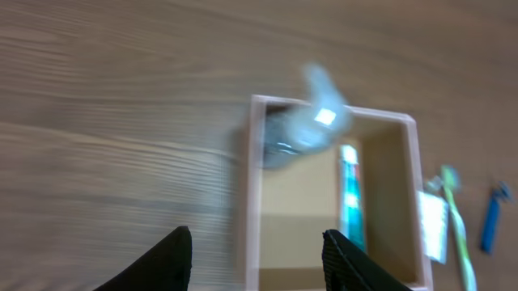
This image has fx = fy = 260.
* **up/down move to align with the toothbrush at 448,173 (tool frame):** down: 6.0 in
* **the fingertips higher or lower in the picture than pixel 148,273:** higher
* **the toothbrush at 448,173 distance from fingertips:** 17.7 in
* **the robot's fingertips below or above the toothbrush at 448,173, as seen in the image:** below
